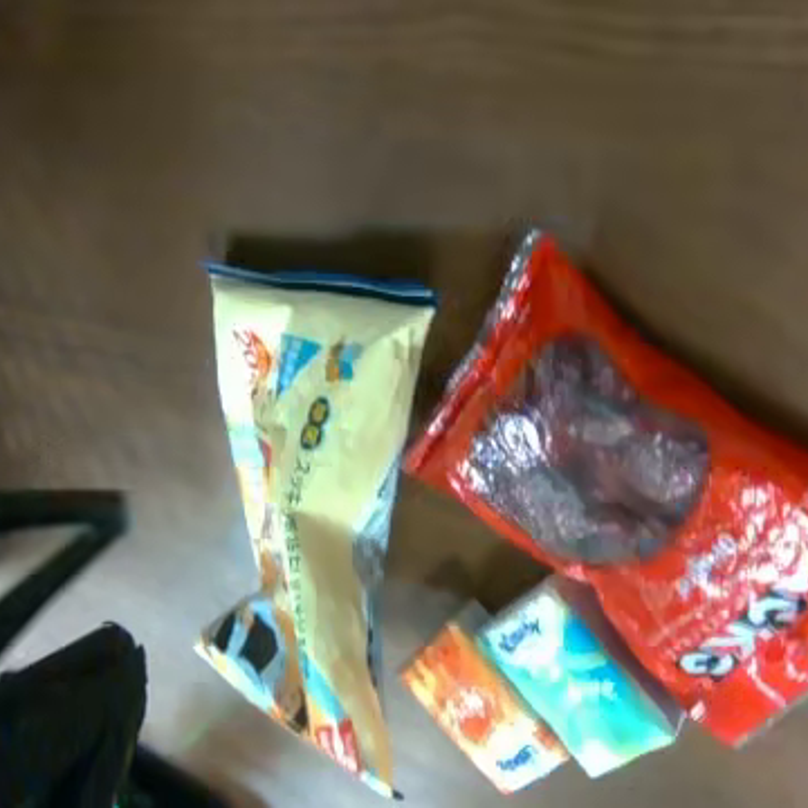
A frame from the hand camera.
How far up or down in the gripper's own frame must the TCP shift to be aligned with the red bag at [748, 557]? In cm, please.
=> 6.4 cm down.
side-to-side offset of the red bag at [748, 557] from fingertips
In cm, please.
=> 7.8 cm to the right.
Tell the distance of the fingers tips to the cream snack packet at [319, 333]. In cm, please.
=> 22.1 cm.
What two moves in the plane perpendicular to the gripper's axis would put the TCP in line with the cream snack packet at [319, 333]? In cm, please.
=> 7.0 cm to the left; 2.6 cm down.
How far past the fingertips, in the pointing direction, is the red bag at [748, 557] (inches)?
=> 4.3 in.
